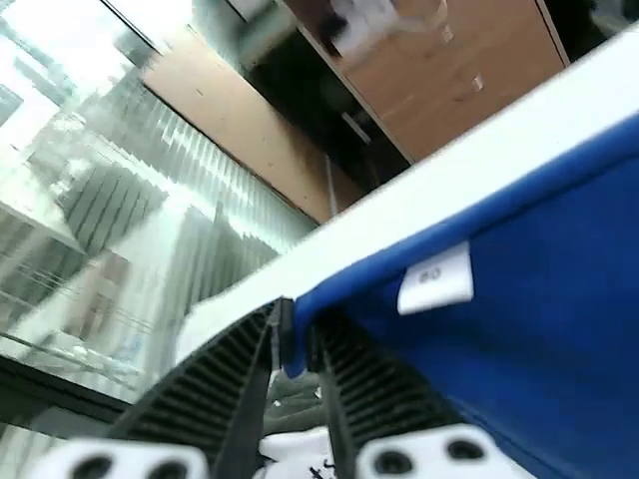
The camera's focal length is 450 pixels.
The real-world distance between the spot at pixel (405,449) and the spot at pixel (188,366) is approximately 4.8 centimetres.
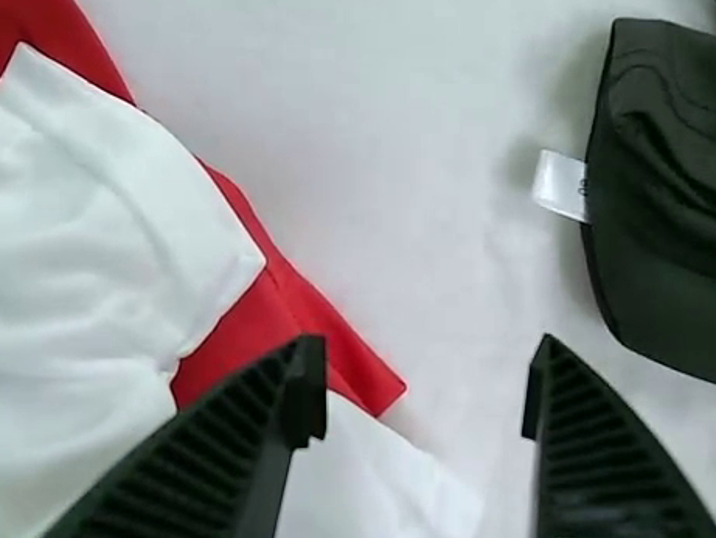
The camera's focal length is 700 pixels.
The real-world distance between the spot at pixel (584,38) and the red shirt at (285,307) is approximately 10.6 centimetres.
